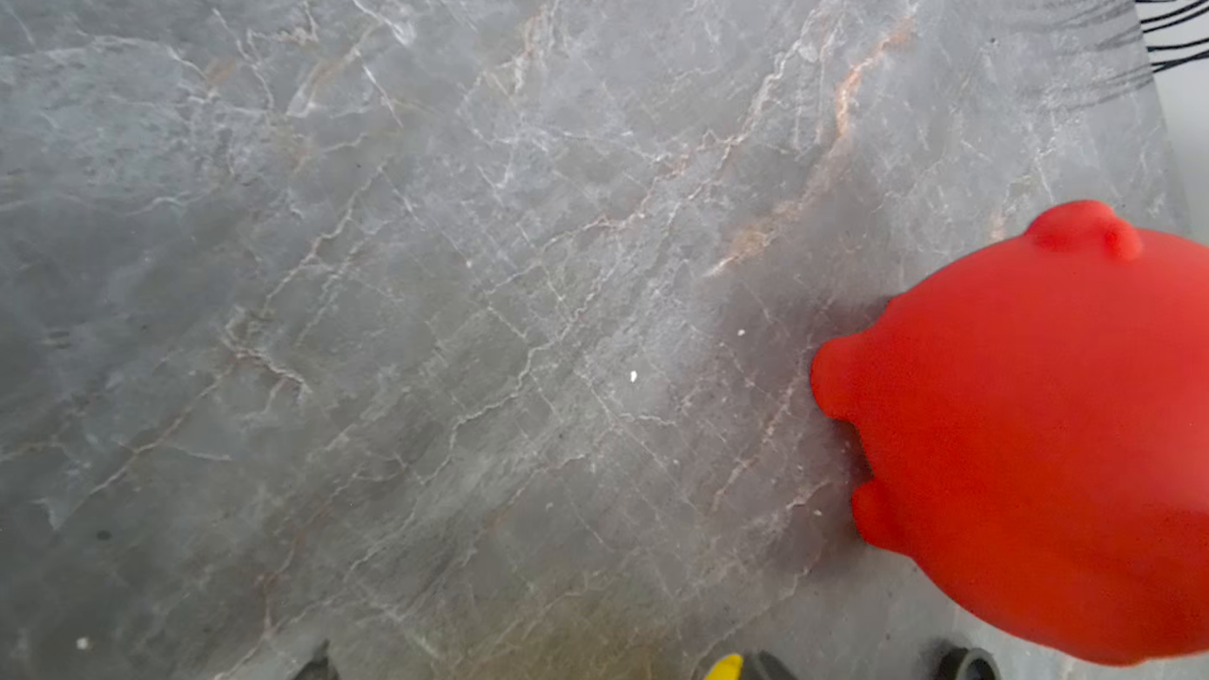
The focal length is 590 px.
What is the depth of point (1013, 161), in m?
0.291
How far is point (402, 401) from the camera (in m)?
0.141
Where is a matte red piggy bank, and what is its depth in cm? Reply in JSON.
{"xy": [1119, 481], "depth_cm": 13.7}
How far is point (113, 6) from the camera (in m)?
0.120
